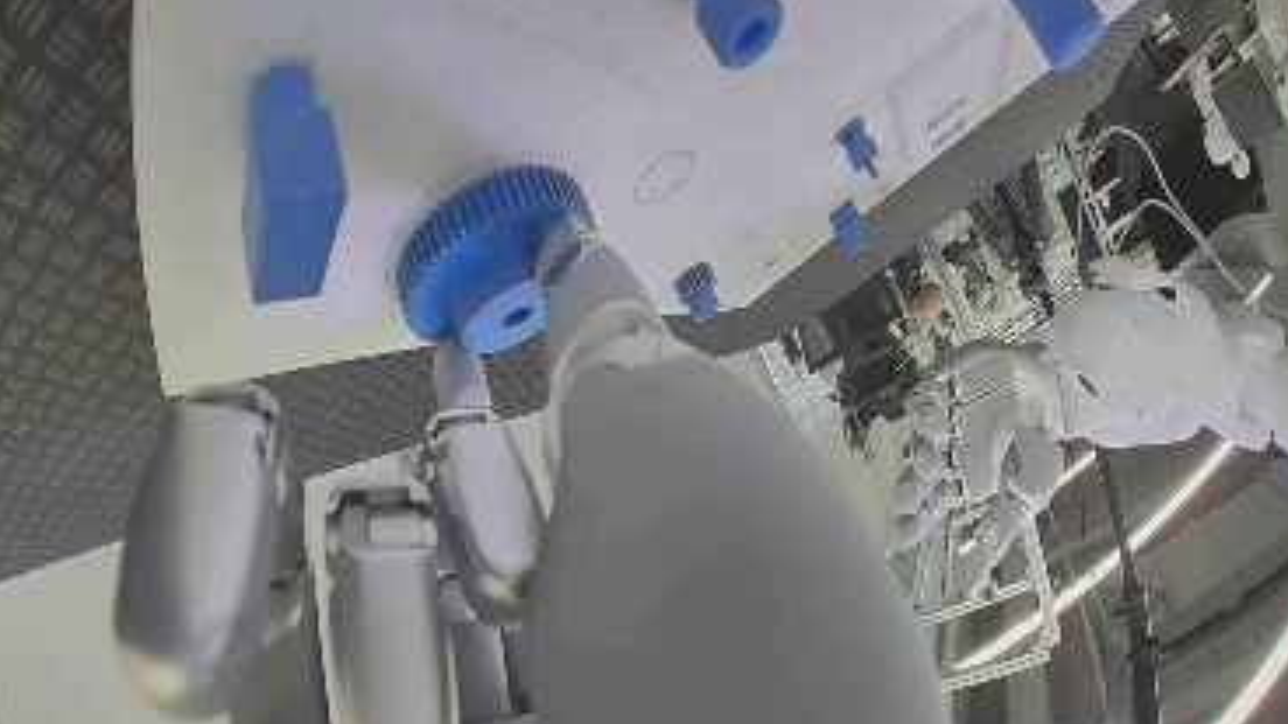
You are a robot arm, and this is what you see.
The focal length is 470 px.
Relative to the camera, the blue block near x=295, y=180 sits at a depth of 5.6 centimetres.
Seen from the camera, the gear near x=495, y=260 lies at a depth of 12.4 centimetres.
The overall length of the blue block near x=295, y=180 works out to 3.3 centimetres.
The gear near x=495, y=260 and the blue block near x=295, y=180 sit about 7.0 centimetres from each other.
